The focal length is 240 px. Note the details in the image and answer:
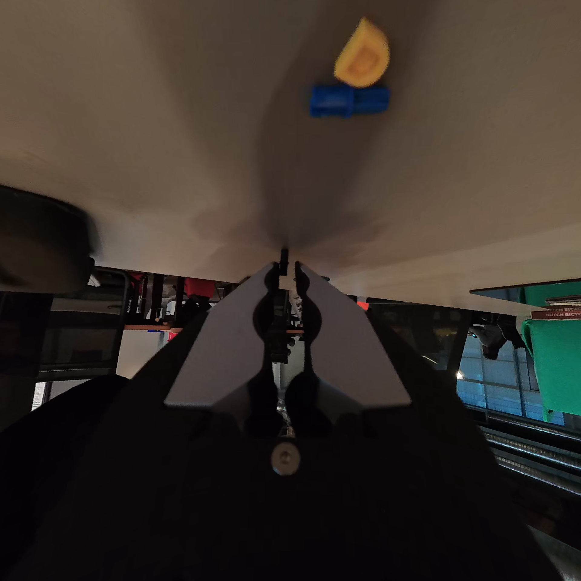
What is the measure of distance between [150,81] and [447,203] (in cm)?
10.1

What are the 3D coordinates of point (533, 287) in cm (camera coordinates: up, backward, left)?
(0.3, -25.7, -25.6)

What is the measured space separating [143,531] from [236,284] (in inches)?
78.85

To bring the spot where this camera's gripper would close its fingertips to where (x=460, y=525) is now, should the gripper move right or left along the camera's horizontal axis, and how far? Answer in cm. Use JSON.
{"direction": "right", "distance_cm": 2.9}

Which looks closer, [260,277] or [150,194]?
[150,194]

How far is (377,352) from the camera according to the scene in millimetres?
78

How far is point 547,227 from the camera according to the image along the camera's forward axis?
0.12 metres

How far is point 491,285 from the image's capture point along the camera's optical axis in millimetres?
260

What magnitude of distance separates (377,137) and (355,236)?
70 mm

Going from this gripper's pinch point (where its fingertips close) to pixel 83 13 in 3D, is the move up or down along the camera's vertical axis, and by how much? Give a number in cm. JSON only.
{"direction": "up", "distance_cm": 3.0}

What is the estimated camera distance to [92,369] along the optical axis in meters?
1.45

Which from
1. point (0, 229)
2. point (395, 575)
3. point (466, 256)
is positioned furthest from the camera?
point (466, 256)

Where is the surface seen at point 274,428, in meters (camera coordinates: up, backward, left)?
(-0.091, -0.161, 0.010)

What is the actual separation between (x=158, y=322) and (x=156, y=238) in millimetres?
1941

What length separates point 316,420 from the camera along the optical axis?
3.94 inches

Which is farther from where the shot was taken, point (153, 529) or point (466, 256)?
point (466, 256)

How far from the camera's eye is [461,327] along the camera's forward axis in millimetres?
925

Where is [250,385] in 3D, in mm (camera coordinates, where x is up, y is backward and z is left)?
(-27, -68, 11)

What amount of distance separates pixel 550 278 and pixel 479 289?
0.203 ft

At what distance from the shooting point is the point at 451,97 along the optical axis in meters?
0.05

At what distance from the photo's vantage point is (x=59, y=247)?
0.10 m

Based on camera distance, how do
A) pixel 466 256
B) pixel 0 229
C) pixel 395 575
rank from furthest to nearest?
pixel 466 256 > pixel 0 229 > pixel 395 575

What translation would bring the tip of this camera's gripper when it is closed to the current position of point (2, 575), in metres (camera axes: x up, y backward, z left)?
(-0.203, -0.009, 0.189)

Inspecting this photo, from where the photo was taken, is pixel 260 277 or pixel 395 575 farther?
pixel 260 277

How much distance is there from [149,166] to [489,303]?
20.58 inches

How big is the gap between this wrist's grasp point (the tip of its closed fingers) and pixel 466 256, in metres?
0.12

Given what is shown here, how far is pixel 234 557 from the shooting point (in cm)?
3.8
